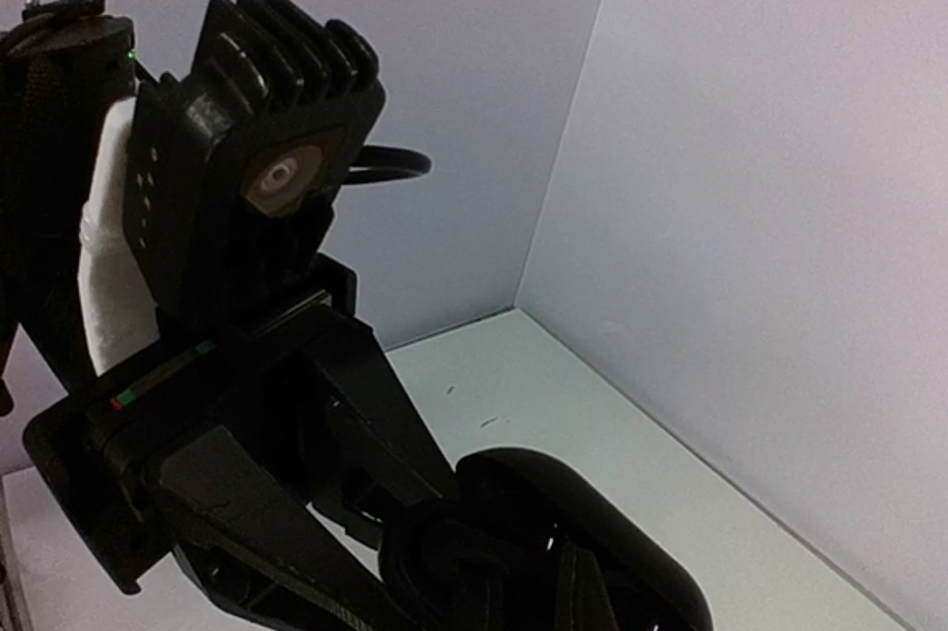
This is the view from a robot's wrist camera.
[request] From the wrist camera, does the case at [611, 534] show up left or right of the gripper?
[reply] right
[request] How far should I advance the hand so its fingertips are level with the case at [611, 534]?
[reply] approx. 10 mm
